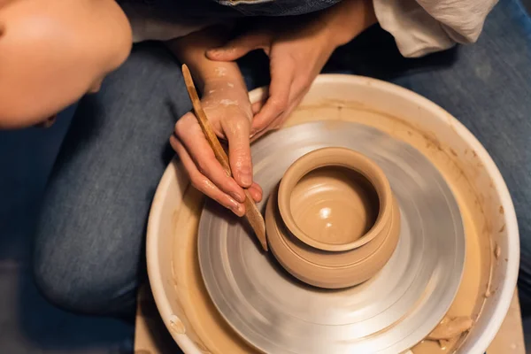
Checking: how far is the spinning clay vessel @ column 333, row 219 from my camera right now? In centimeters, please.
81.1 centimeters
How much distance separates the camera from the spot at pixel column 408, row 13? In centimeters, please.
84.6 centimeters
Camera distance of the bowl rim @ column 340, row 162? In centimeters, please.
79.0 centimeters
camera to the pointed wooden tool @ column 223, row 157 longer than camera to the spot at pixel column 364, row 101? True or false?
false
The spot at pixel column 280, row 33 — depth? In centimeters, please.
88.6 centimeters
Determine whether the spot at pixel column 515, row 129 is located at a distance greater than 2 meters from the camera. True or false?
false
